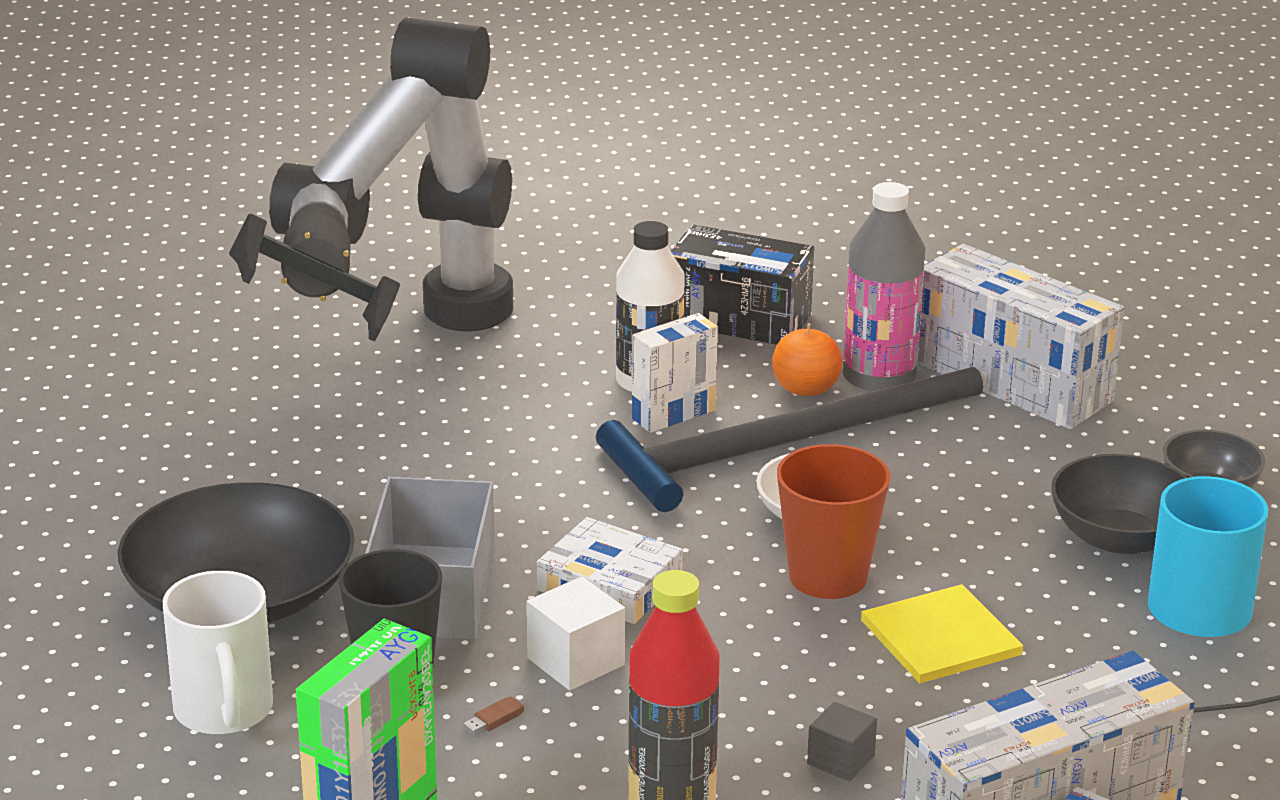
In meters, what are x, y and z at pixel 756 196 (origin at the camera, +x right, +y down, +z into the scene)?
(0.116, -0.203, 2.664)

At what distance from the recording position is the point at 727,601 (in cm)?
205.5

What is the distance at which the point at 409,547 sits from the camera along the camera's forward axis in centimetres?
211.0

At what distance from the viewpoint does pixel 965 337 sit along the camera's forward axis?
7.623 ft

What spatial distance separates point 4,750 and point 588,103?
118.5 cm

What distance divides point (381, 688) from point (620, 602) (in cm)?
37.6

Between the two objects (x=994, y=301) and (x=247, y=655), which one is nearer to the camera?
(x=247, y=655)

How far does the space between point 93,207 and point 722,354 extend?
674 mm

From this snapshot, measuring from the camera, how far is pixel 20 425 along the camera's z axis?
227.2cm

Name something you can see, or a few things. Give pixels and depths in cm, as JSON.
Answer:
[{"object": "mug", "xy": [218, 651], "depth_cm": 186.0}]

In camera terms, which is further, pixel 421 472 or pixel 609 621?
pixel 421 472

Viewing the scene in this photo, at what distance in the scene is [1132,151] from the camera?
9.063 feet

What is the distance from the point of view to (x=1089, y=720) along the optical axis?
176.0 centimetres

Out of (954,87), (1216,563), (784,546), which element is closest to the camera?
(1216,563)

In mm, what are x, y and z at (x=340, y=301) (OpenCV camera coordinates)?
(-276, -91, 2467)

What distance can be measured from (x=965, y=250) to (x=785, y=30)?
29.18 inches

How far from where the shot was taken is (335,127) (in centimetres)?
279.6

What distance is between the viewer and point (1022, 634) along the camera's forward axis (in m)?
2.021
